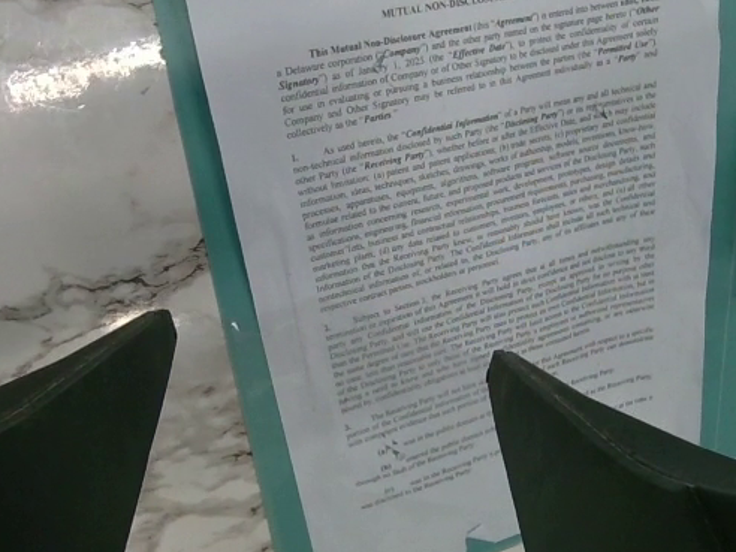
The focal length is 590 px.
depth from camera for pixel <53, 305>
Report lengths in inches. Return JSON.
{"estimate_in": 7.9}
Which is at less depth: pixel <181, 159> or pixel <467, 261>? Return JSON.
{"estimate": "pixel <181, 159>"}
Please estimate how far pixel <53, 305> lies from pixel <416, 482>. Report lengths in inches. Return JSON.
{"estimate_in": 6.9}
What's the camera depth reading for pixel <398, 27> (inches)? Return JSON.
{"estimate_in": 8.4}
